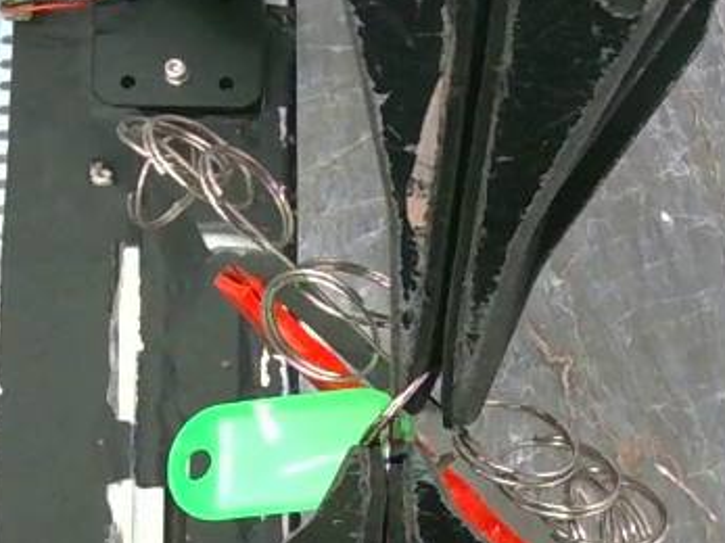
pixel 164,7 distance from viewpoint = 0.395 meters.
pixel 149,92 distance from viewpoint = 0.385 meters.
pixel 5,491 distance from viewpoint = 0.342 meters.
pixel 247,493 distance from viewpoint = 0.160 meters.
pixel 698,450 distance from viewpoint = 0.367 meters.
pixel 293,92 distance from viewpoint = 0.399 meters.
